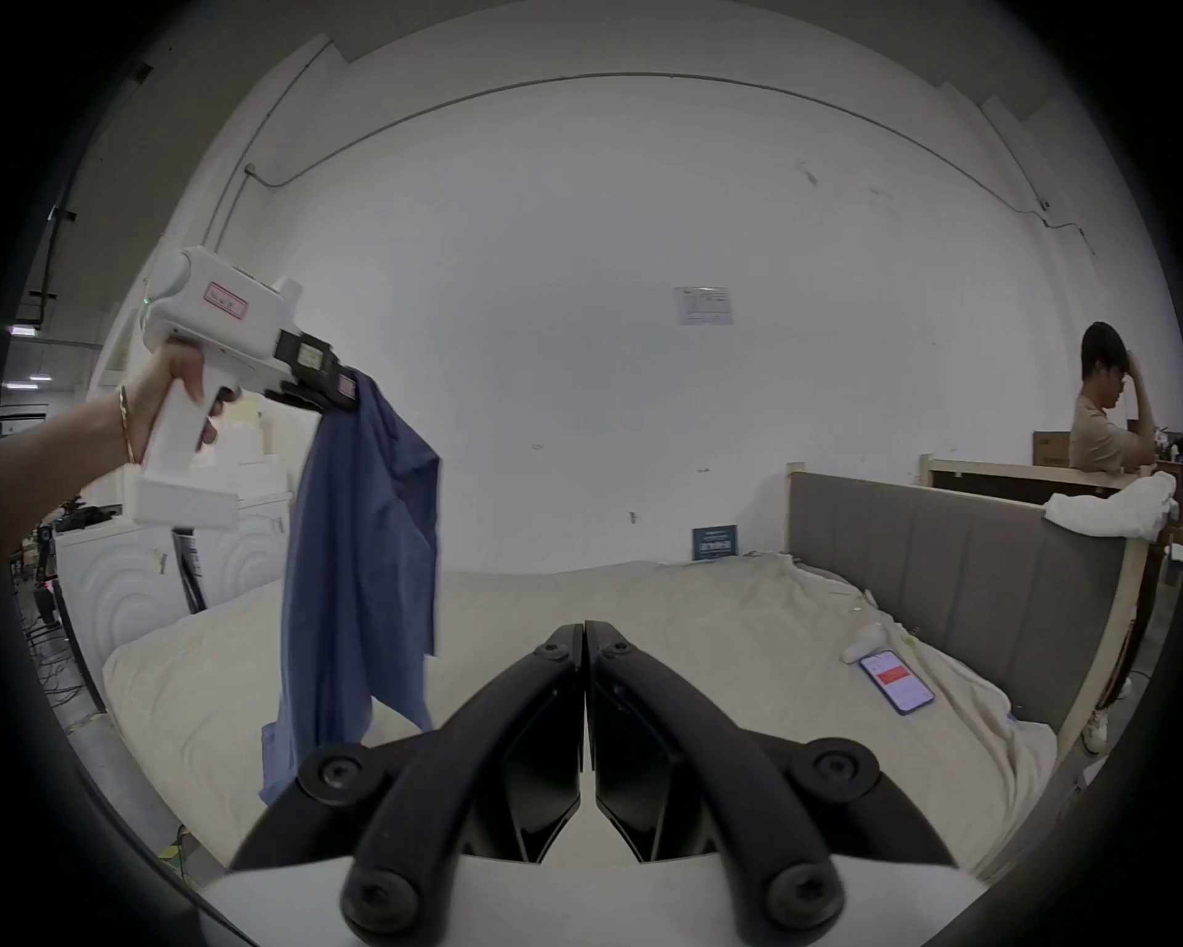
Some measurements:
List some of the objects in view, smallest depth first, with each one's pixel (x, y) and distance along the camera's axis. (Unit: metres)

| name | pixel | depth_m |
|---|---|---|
| white paper notice | [697, 306] | 1.211 |
| dark blue sign | [711, 542] | 1.260 |

